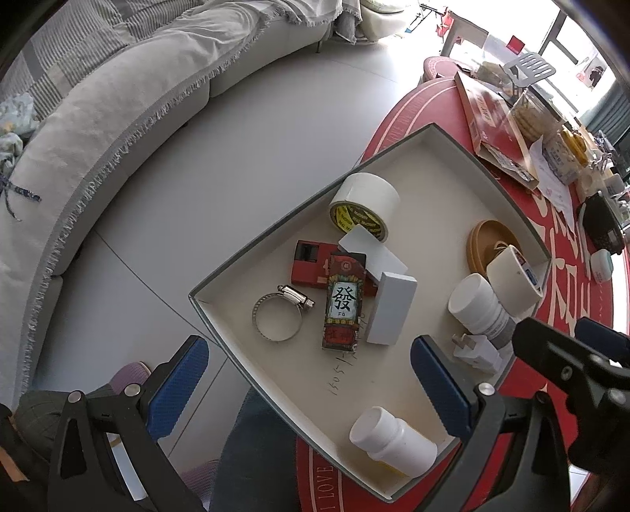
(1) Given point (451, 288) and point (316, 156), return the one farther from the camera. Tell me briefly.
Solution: Point (316, 156) is the more distant one.
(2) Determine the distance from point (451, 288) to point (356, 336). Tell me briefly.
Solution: Straight line: 4.0 inches.
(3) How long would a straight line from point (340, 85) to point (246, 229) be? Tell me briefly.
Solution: Somewhere around 35.4 inches.
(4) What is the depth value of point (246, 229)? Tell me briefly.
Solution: Roughly 26.8 inches.
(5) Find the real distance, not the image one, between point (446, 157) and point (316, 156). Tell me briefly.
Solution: It's about 25.0 inches.
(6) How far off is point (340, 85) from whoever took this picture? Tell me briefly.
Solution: It's roughly 37.0 inches from the lens.
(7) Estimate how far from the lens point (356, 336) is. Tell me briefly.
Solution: Looks like 6.0 inches.
